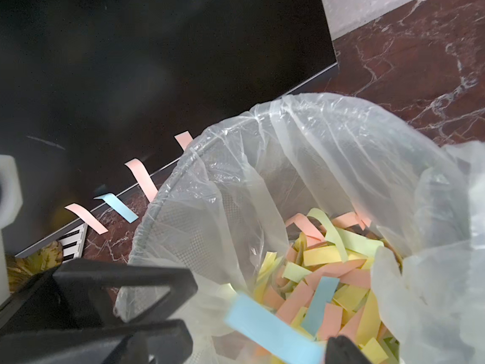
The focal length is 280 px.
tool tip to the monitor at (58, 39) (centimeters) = 26.9
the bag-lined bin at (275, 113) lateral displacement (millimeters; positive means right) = 31
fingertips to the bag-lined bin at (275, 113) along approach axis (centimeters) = 16.0
